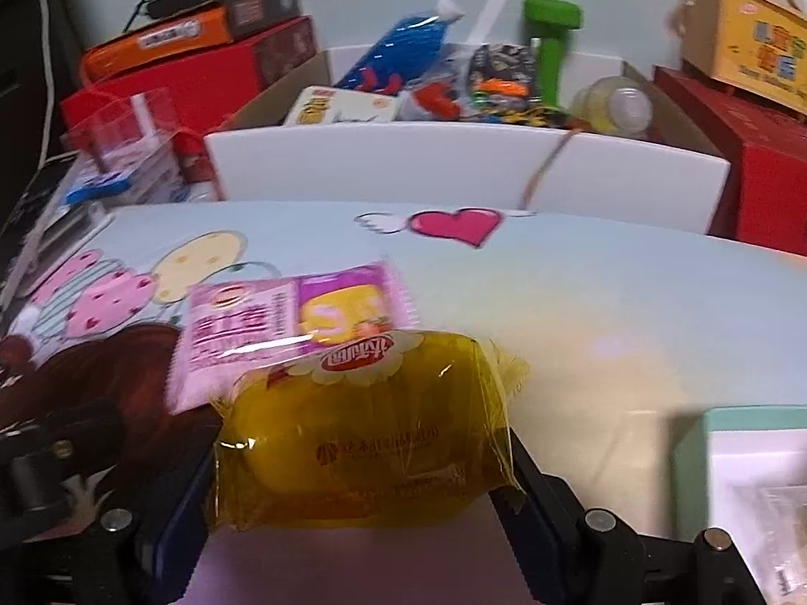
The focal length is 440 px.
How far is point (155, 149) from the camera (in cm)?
42.7
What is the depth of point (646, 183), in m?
0.25
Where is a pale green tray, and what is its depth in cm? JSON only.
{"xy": [722, 432], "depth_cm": 11.8}
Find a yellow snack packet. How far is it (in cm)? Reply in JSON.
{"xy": [367, 425], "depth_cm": 9.7}
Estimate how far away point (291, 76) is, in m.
0.46
